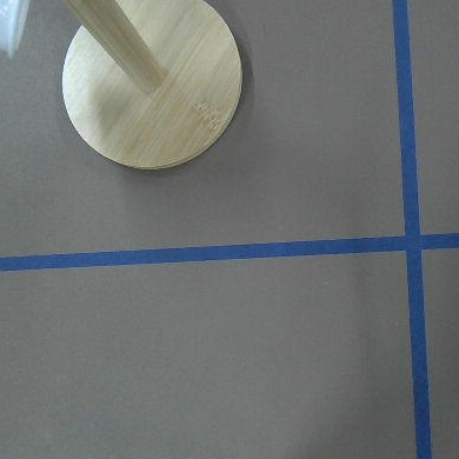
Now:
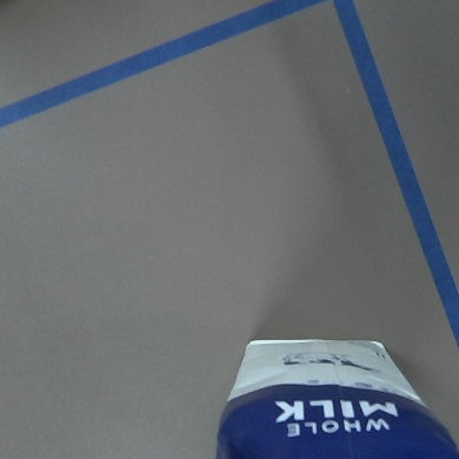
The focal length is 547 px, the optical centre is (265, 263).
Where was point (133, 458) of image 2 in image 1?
out of view
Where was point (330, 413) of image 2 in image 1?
out of view
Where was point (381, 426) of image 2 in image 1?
out of view
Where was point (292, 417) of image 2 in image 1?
out of view
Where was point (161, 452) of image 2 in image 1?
out of view
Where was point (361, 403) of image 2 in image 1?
out of view
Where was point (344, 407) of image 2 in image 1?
out of view
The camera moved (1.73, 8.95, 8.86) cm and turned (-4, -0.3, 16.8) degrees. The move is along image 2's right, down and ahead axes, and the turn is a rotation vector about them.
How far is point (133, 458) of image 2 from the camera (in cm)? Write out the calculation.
Match in image 1: out of view, so can't triangulate
Depth by eye: about 30.4 cm
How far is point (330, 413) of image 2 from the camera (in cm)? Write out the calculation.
Match in image 1: out of view, so can't triangulate
Depth by eye: about 16.3 cm
